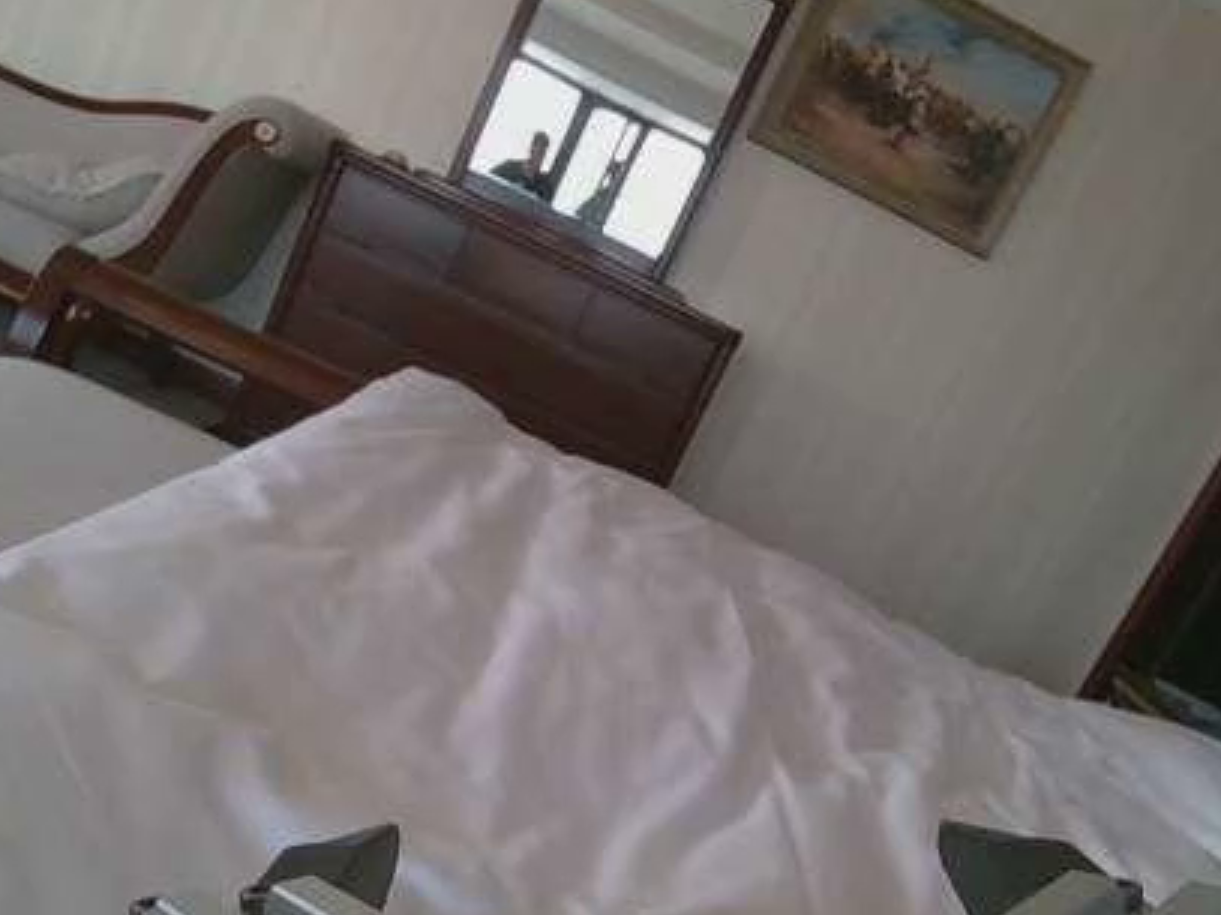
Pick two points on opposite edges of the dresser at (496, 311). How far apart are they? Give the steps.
Actual size ≈ 112.4 cm
Edge pixels: (298, 241), (713, 389)
Apparent size = √((713 - 298)² + (389 - 241)²) = 441 px
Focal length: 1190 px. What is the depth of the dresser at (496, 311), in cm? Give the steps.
Distance from the camera = focal length × actual size / apparent size = 1190 × 112.4 / 441 = 303.3 cm
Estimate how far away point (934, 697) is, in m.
1.338
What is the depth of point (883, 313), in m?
3.505
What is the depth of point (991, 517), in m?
3.657
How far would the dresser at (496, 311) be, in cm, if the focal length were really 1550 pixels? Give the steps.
Distance from the camera = focal length × actual size / apparent size = 1550 × 112.4 / 441 = 395.1 cm
